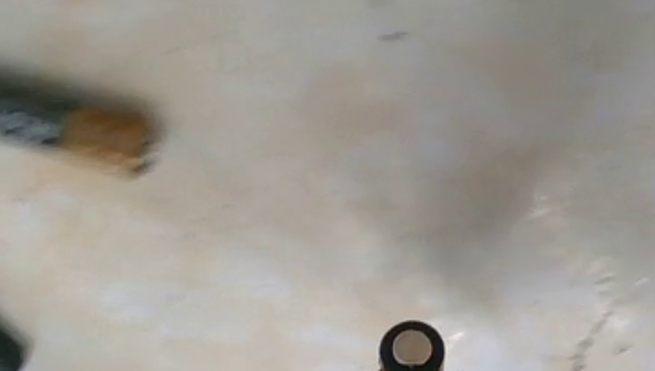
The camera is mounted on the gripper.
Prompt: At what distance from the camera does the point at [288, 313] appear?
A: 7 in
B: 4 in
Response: A

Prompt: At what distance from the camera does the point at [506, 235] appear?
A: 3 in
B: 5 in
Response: B

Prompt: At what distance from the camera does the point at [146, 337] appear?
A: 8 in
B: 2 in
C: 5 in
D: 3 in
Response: A

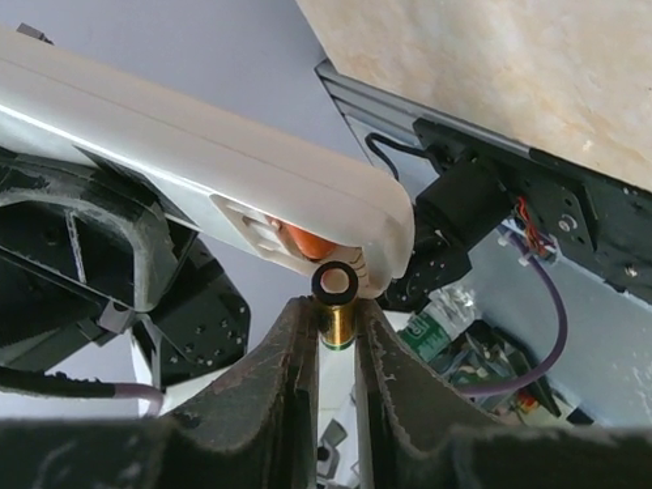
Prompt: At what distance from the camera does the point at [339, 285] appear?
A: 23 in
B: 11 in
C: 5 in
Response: C

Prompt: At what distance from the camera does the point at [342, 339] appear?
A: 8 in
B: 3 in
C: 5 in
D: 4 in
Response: C

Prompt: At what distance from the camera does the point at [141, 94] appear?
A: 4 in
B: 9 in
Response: A

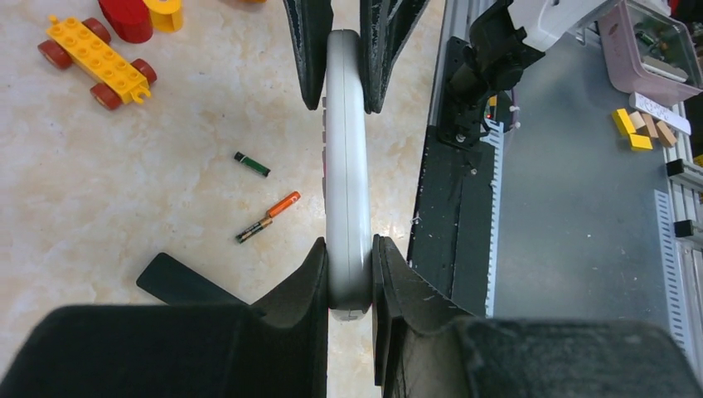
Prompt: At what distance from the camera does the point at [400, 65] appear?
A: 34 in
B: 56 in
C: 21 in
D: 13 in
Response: C

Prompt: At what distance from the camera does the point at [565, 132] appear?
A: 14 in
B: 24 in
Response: B

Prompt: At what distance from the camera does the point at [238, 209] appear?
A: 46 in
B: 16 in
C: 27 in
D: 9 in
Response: B

